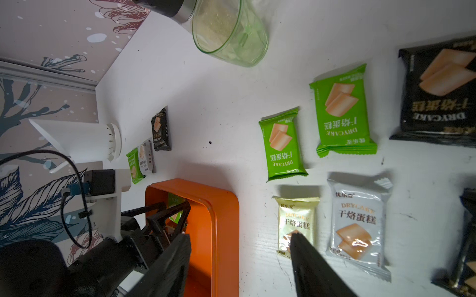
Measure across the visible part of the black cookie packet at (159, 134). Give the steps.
Physical span ≈ 7.9 cm
Endpoints: (157, 113), (162, 150)
Span in the image = √((162 - 157)² + (150 - 113)²) = 37 px
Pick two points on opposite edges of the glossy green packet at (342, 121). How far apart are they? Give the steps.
Physical span ≈ 7.6 cm
Endpoints: (337, 75), (347, 153)
Span in the image = √((347 - 337)² + (153 - 75)²) = 79 px
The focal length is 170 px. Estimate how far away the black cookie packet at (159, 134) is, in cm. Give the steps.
Distance = focal length × physical span / span in the image = 170 × 7.9 / 37 = 36.3 cm
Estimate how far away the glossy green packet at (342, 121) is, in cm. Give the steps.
Distance = focal length × physical span / span in the image = 170 × 7.6 / 79 = 16.4 cm
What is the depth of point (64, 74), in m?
0.617
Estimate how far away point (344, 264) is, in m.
0.184
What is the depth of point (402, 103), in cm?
14.5
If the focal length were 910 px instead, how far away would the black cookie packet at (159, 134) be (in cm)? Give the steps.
Distance = focal length × physical span / span in the image = 910 × 7.9 / 37 = 194.3 cm
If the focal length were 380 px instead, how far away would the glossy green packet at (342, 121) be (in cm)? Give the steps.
Distance = focal length × physical span / span in the image = 380 × 7.6 / 79 = 36.6 cm
